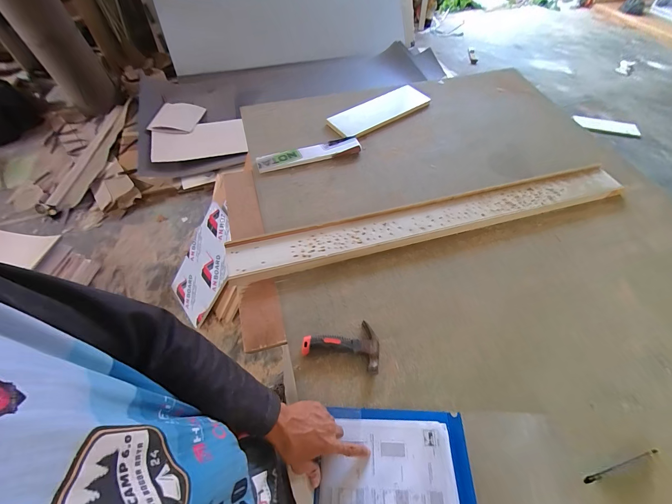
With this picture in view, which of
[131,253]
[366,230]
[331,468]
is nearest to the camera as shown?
[331,468]

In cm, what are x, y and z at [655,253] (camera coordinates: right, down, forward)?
(81.6, 0.4, 74.4)

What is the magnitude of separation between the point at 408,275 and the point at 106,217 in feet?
6.280

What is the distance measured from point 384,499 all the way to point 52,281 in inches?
21.66

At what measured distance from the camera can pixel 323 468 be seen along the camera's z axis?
0.489m

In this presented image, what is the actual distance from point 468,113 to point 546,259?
0.636m

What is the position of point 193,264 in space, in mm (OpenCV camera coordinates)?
(-699, 63, 1427)

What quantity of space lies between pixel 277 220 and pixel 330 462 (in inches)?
22.26

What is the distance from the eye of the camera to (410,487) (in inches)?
18.92

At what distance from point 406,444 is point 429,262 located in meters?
0.395

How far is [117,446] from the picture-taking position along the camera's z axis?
0.231 metres

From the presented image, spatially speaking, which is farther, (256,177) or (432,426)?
(256,177)

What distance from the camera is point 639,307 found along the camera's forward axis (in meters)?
0.663

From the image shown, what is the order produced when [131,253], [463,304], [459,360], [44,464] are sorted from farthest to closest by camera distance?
[131,253] > [463,304] > [459,360] > [44,464]

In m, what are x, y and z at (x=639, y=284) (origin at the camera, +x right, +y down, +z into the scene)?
(0.726, 0.077, 0.696)

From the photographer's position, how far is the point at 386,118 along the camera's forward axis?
107.2cm

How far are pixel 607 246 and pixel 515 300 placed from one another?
0.323 meters

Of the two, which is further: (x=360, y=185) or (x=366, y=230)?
(x=360, y=185)

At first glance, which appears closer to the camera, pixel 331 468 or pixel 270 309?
pixel 331 468

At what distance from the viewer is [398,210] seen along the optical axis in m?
0.791

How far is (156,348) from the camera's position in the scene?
0.375 m

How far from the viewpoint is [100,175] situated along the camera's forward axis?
1941 mm

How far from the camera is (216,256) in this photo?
1.320 meters
